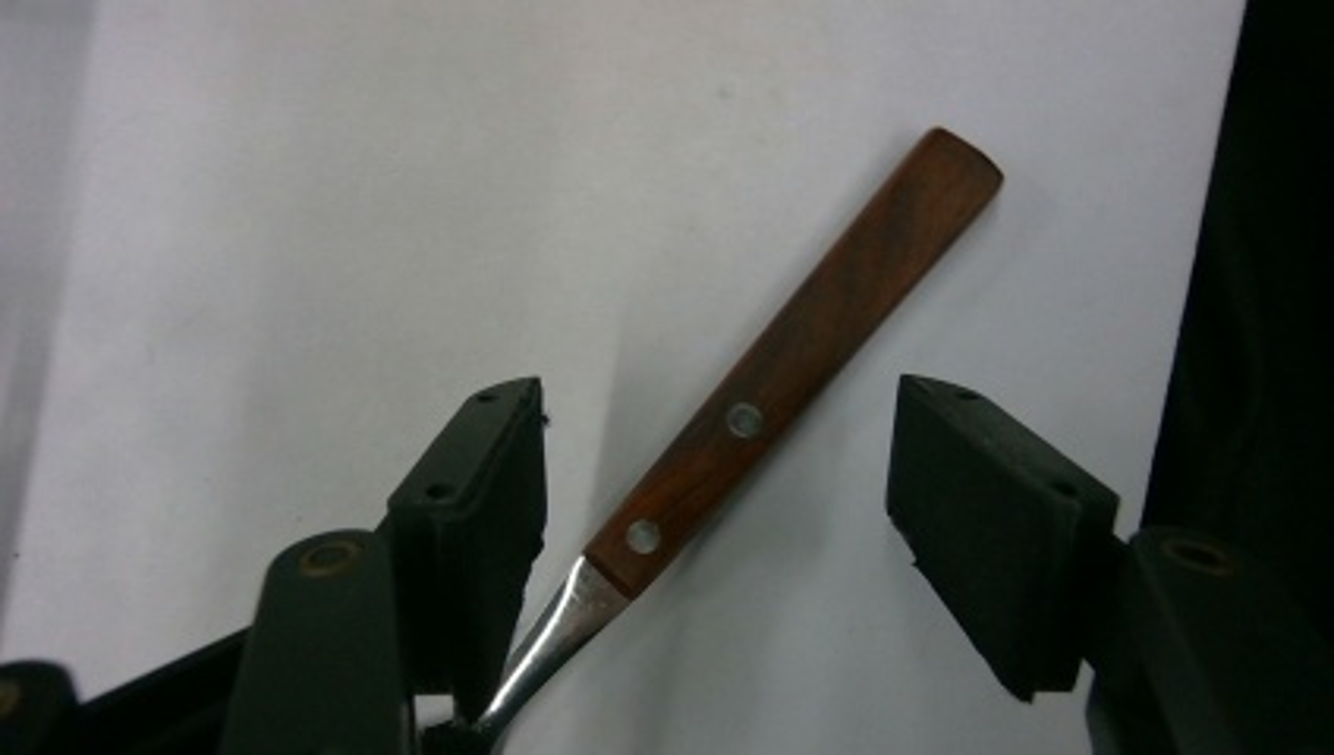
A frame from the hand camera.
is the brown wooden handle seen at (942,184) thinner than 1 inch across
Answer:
yes
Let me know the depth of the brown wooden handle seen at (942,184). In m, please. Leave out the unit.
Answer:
0.12
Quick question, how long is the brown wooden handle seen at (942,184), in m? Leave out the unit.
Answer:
0.10
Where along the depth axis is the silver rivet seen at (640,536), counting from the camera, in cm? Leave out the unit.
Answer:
12
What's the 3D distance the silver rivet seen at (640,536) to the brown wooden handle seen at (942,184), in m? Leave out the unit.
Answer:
0.08
